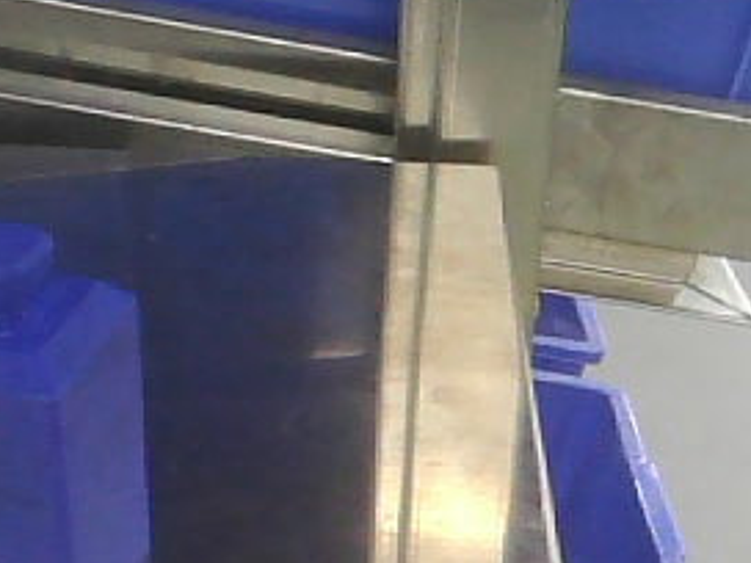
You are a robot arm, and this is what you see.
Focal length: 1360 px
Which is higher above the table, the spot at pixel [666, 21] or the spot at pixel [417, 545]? the spot at pixel [666, 21]
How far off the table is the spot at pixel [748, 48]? 0.02 m
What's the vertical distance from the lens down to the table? 0.21 m
